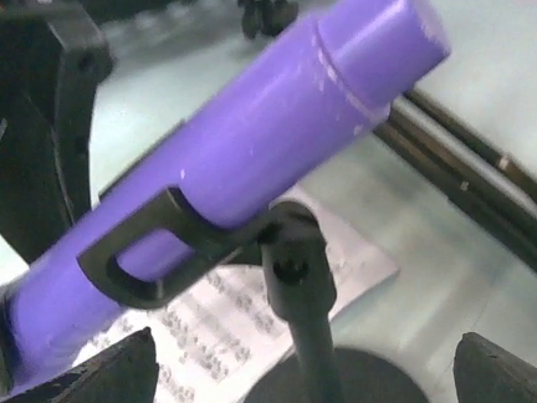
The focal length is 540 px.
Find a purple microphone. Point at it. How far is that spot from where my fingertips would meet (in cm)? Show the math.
Where the fingertips would meet: at (304, 340), depth ~ 14.9 cm
Purple microphone: at (311, 96), depth ~ 12.3 cm
Ahead = object depth - fingertip depth = 12.3 - 14.9 = -2.6 cm
Right of the fingertips ~ 0.2 cm
Down from the fingertips ~ -5.9 cm
Straight-line distance = sqrt(ahead**2 + right**2 + down**2) = sqrt((-2.6)**2 + 0.2**2 + (-5.9)**2) = 6.5 cm
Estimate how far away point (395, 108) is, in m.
0.422
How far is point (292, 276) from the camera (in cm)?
17.6
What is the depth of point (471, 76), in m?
0.519
